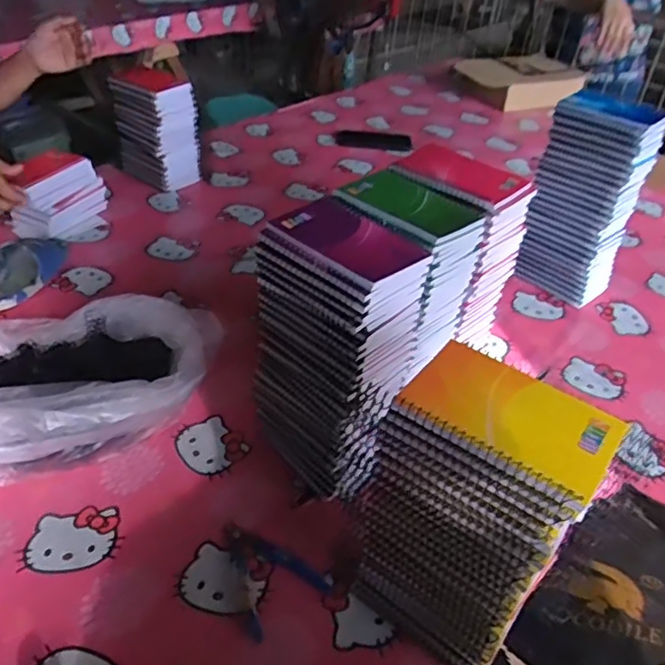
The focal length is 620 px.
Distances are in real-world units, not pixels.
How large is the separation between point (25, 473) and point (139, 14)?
7.567ft

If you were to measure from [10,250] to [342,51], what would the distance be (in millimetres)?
1866

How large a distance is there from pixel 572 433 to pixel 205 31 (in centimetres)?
265.8

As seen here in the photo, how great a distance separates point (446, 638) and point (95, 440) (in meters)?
0.408

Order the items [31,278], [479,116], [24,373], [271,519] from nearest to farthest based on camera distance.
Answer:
[271,519]
[24,373]
[31,278]
[479,116]

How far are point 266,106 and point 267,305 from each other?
189.2cm

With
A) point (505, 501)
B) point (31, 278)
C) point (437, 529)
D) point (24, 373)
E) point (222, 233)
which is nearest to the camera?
point (505, 501)

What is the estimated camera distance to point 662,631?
1.976ft

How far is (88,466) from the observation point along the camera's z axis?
2.279 feet

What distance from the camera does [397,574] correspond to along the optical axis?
536 millimetres

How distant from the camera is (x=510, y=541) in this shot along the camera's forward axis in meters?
0.410

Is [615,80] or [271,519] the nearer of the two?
[271,519]

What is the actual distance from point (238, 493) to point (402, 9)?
2.249 metres

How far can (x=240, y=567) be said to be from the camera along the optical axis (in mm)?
614

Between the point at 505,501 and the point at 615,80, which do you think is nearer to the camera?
the point at 505,501

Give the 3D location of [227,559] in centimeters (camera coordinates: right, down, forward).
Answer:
(-10.5, 22.6, 62.1)

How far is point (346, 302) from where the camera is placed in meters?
0.521

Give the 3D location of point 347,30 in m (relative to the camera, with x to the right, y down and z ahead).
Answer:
(0.058, -1.168, 2.409)

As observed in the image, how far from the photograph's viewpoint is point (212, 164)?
1342 millimetres

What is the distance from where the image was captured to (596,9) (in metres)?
1.871

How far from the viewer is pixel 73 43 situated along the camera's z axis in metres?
1.165

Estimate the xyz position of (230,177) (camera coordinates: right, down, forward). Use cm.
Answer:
(-20.9, -31.8, 128.3)

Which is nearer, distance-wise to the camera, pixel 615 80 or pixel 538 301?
pixel 538 301
